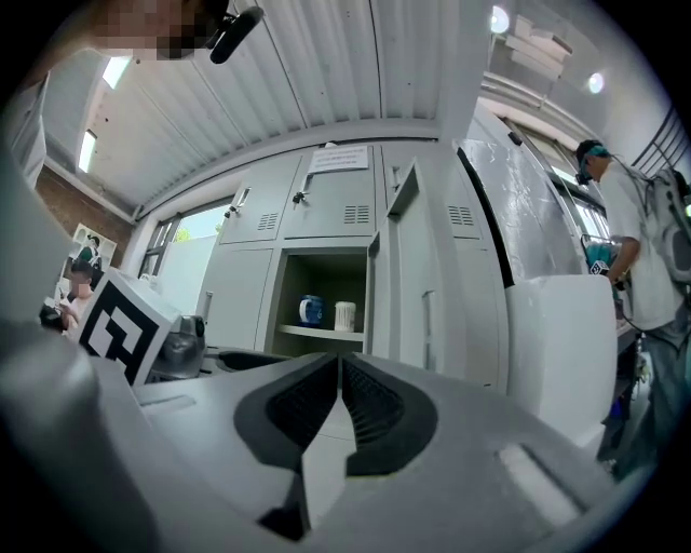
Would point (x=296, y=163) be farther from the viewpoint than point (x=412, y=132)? no
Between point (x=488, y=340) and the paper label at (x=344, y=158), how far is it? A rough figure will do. 69 cm
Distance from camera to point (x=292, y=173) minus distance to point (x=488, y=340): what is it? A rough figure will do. 28 cm
